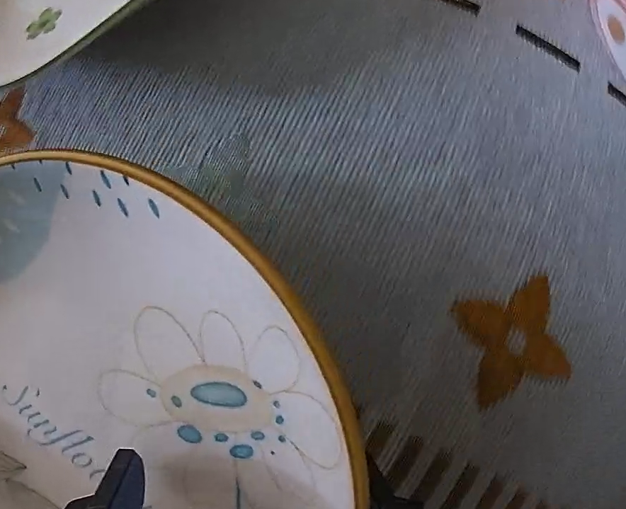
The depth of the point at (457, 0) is 138 mm.
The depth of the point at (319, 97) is 136 mm.
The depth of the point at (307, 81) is 137 mm.
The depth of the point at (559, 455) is 115 mm.
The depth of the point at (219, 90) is 139 mm.
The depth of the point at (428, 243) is 128 mm.
